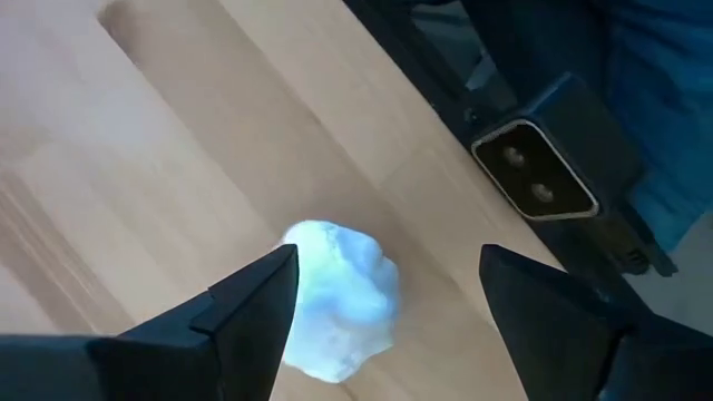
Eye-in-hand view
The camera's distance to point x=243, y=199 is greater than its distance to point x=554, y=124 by 4.2 cm.
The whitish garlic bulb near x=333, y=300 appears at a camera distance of 12.1 cm.
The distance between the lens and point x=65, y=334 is 15.0 cm.
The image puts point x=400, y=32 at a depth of 16.5 cm.
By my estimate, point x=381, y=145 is 16.4 cm from the camera.
